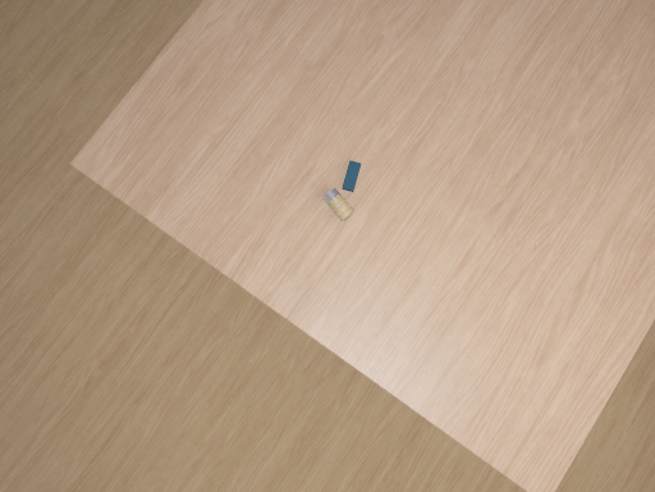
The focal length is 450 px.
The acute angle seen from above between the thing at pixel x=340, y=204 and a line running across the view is 50 degrees.
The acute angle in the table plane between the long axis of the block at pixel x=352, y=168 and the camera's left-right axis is 74 degrees.
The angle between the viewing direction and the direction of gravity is 9 degrees.
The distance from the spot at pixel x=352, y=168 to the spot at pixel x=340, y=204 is 8 cm.
